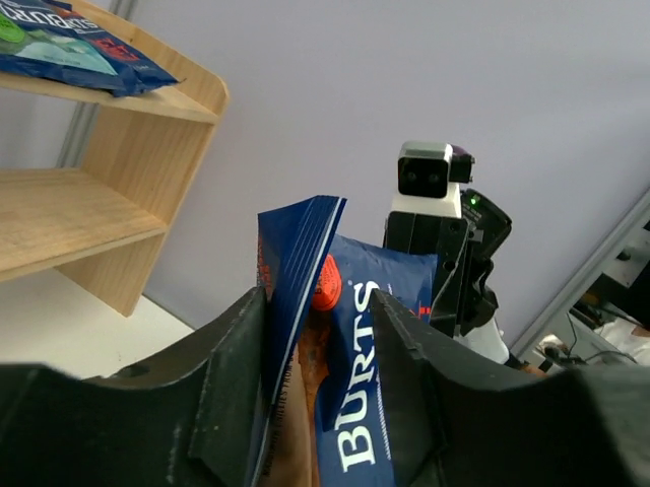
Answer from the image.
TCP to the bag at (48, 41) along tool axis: 27 centimetres.
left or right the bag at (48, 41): Left.
